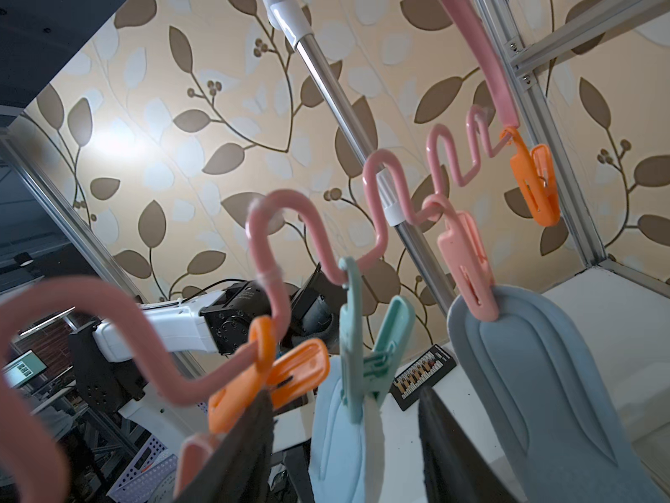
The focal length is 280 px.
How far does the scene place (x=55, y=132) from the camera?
69.1 centimetres

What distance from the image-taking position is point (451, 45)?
552mm

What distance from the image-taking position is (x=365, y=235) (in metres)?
0.676

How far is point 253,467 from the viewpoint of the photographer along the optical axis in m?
0.081

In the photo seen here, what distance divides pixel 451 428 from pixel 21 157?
1.055 m

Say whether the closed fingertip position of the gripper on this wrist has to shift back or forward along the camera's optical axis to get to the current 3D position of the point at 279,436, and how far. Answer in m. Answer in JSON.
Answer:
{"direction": "forward", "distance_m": 0.109}

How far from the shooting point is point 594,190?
0.519 m

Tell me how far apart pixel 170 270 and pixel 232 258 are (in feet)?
0.593

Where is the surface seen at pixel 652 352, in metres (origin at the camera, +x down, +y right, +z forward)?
(0.134, 0.451, 0.389)

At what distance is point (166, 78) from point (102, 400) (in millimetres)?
597

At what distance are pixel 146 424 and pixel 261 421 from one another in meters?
0.493

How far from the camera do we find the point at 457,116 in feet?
1.915

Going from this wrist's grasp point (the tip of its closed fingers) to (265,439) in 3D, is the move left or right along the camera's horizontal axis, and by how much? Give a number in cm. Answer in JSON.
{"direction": "left", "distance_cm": 2.5}

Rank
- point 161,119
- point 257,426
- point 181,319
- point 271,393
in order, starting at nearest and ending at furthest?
point 257,426 < point 271,393 < point 181,319 < point 161,119

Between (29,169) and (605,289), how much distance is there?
1.299 metres

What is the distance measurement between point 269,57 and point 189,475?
0.663 meters

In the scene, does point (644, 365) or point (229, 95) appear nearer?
point (644, 365)

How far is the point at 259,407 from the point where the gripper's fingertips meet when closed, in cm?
2.8

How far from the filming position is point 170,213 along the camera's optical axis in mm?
720

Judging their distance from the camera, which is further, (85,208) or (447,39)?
(85,208)

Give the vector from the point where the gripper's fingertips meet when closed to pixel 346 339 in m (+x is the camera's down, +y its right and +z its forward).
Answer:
(-0.018, 0.001, 0.011)

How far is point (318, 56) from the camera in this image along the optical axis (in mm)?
257

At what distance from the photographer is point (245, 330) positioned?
1.106 ft

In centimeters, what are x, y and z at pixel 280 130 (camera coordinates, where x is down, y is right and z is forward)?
(-25.4, -12.1, 63.2)

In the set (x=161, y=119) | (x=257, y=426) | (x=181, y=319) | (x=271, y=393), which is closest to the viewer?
(x=257, y=426)

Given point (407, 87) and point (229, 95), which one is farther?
point (229, 95)

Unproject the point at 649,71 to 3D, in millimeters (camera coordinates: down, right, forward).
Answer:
(-205, 385, 329)
